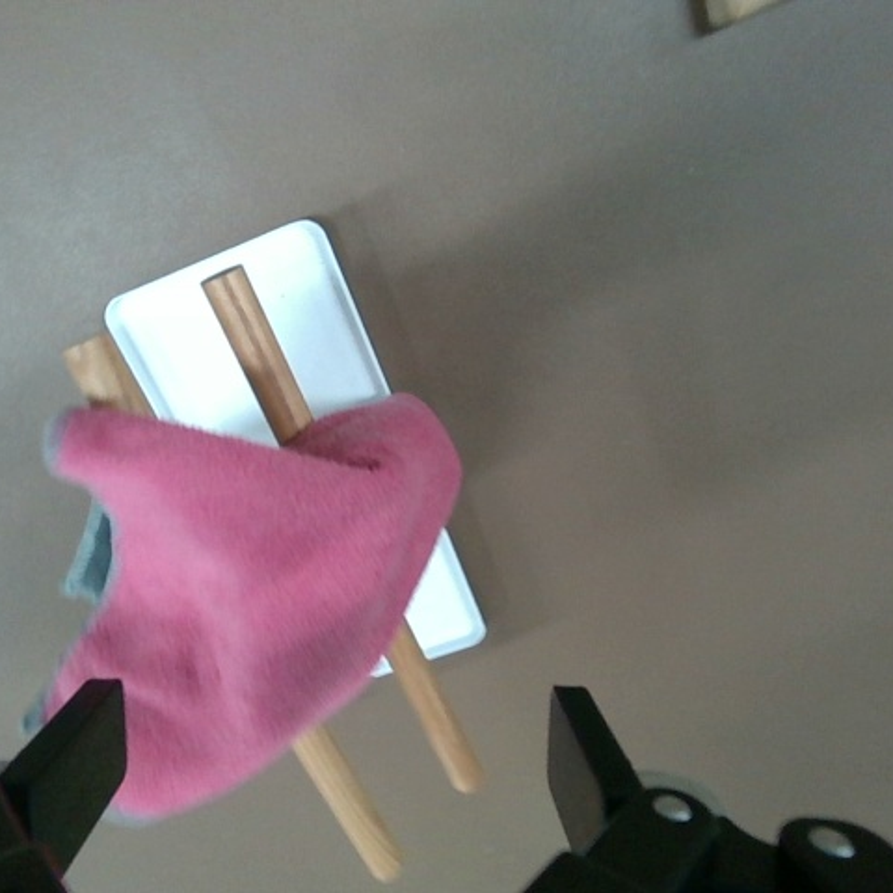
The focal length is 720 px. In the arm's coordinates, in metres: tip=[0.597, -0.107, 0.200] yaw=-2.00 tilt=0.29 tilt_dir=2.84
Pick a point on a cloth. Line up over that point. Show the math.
Cloth: pixel (268, 566)
Where the gripper would land: (341, 615)
Gap right in the image ≈ -0.019 m
Gap up in the image ≈ 0.019 m
Image right, in the arm's axes = (cos(yaw), sin(yaw)) = (cos(-2.00), sin(-2.00)) = (-0.416, -0.909)
Image up, in the arm's axes = (-sin(yaw), cos(yaw)) = (0.909, -0.416)
Move = gap right × image right + gap up × image up = -0.019 × (-0.416, -0.909) + 0.019 × (0.909, -0.416) = (0.025, 0.009) m
New position = tip + move = (0.597, -0.107) + (0.025, 0.009) = (0.622, -0.098) m
Distance to move = √(0.025² + 0.009²) = 0.027 m
Already lined up (within 0.02 m)? 0.027 ≥ 0.02, so no
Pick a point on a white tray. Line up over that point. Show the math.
White tray: pixel (164, 326)
Where the gripper would land: (341, 615)
Gap right in the image ≈ -0.081 m
Gap up in the image ≈ 0.054 m
Image right, in the arm's axes = (cos(yaw), sin(yaw)) = (cos(-2.00), sin(-2.00)) = (-0.416, -0.909)
Image up, in the arm's axes = (-sin(yaw), cos(yaw)) = (0.909, -0.416)
Move = gap right × image right + gap up × image up = -0.081 × (-0.416, -0.909) + 0.054 × (0.909, -0.416) = (0.083, 0.051) m
New position = tip + move = (0.597, -0.107) + (0.083, 0.051) = (0.680, -0.056) m
Distance to move = √(0.083² + 0.051²) = 0.097 m
Already lined up (within 0.02 m)? 0.097 ≥ 0.02, so no
